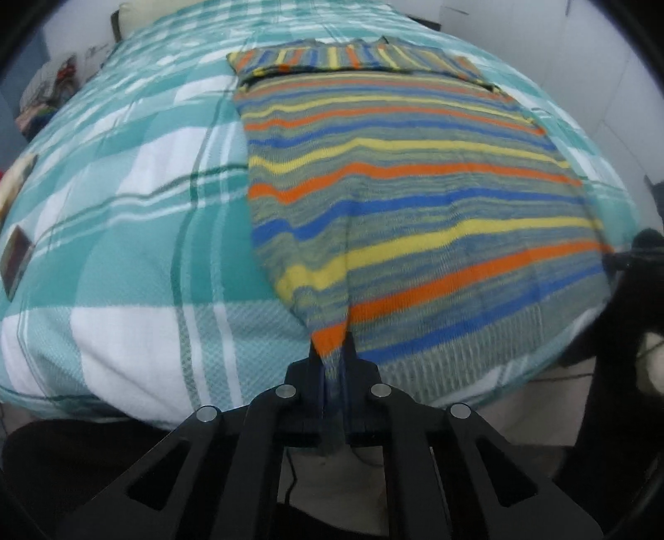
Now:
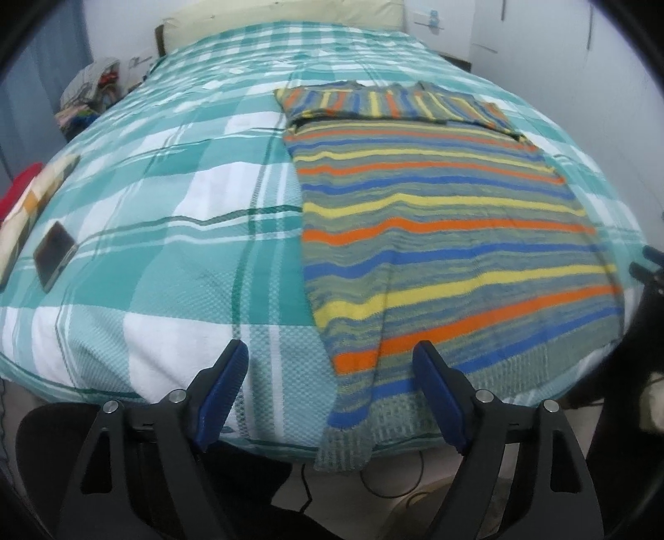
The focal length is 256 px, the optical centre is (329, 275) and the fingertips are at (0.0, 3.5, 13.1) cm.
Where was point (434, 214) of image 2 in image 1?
[401, 158]
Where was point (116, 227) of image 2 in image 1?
[66, 218]
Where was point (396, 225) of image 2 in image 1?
[356, 171]
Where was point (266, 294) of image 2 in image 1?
[207, 267]
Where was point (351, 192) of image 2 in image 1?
[303, 143]
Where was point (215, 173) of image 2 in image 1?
[160, 143]
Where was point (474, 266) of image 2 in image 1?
[451, 213]
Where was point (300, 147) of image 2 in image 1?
[250, 104]
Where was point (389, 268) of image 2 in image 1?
[346, 222]
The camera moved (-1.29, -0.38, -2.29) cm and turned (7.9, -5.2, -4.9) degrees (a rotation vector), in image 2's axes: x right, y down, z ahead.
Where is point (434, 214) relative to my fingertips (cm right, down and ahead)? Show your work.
Match in image 1: (401, 158)
Lens distortion: too large to triangulate
Depth ~ 17.5 cm
Right of the camera ~ 7.8 cm
Down from the camera ~ -4.6 cm
Offset = (right, down, depth) - fingertips = (7.8, -4.6, 17.5) - (0.0, 3.5, 13.1) = (7.8, -8.1, 4.4) cm
Between the fingers? no
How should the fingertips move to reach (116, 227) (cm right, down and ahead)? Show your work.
Match in image 1: (66, 218)
Lens distortion: too large to triangulate
Depth ~ 18.4 cm
Right of the camera ~ -21.0 cm
Down from the camera ~ -4.8 cm
Offset = (right, down, depth) - fingertips = (-21.0, -4.8, 18.4) - (0.0, 3.5, 13.1) = (-21.0, -8.3, 5.3) cm
Between the fingers? no
